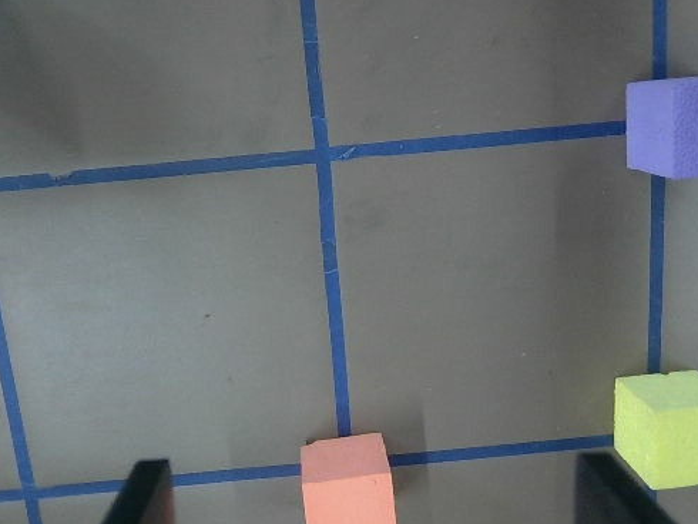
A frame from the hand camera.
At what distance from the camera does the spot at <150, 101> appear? Its depth is about 44.0 centimetres.
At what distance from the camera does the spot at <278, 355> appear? Its depth is about 48.8 centimetres.
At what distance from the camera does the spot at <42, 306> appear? Its depth is about 46.9 centimetres.
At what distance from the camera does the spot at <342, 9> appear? Its depth is about 43.3 centimetres.
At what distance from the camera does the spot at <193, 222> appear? Its depth is about 46.1 centimetres.
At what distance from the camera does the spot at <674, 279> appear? Its depth is about 49.3 centimetres.
